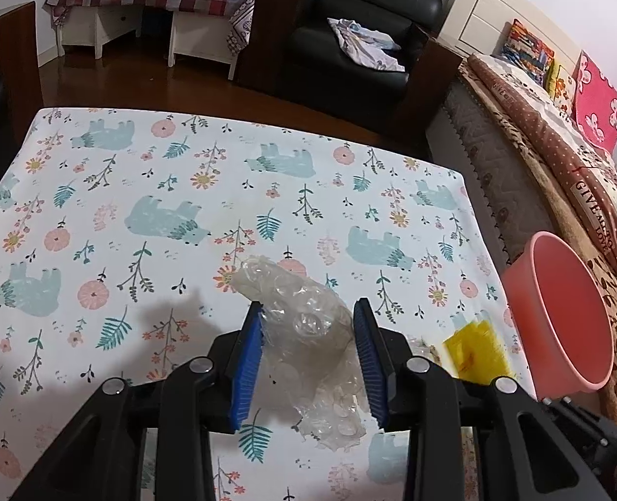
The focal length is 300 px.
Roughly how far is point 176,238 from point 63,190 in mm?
117

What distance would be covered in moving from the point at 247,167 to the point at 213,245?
88 millimetres

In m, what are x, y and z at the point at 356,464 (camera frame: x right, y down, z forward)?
(0.029, 0.131, 0.148)

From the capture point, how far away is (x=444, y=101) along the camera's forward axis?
1.137 metres

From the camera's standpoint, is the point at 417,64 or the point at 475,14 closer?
the point at 417,64

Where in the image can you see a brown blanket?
(578, 182)

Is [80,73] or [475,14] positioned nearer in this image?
[80,73]

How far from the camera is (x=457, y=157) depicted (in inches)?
38.38

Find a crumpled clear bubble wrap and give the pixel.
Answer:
(303, 325)

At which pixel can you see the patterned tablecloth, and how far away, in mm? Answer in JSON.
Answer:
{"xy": [112, 201], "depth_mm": 199}

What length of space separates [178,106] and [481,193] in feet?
3.872

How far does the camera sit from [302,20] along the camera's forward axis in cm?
106.2

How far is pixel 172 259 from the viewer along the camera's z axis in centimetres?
19.3

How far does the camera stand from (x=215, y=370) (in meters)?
0.075

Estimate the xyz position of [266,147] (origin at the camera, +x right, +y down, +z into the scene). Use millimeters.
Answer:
(-41, -99, 277)

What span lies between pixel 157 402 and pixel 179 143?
0.802 ft

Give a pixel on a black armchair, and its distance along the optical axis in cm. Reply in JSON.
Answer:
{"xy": [357, 30], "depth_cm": 108.4}

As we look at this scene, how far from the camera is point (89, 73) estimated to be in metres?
1.052

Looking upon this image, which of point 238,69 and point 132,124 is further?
point 238,69

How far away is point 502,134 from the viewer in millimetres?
718

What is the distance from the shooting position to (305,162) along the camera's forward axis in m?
0.286
